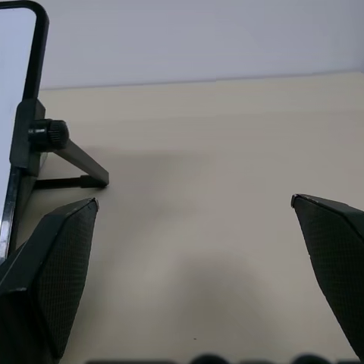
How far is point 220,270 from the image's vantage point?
17.4 cm

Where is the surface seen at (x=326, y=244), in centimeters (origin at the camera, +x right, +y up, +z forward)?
(4.0, -1.7, 8.5)

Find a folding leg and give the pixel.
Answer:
(80, 165)

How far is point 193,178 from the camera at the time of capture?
0.844 ft

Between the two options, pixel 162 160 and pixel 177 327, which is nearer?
pixel 177 327

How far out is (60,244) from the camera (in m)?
0.07

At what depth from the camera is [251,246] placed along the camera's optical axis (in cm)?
18.9

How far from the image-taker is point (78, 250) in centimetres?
8.1

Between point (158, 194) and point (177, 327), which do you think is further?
point (158, 194)

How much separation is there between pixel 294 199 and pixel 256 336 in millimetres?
73

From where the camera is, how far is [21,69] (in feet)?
0.49

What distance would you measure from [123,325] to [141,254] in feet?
0.16

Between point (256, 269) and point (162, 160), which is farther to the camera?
point (162, 160)

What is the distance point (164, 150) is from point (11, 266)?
0.24m

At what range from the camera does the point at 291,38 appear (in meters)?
0.45

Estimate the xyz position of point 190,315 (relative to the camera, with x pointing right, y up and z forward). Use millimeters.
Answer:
(4, -67, 150)

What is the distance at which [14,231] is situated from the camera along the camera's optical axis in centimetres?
12.3

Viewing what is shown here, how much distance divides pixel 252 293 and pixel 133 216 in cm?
9.9
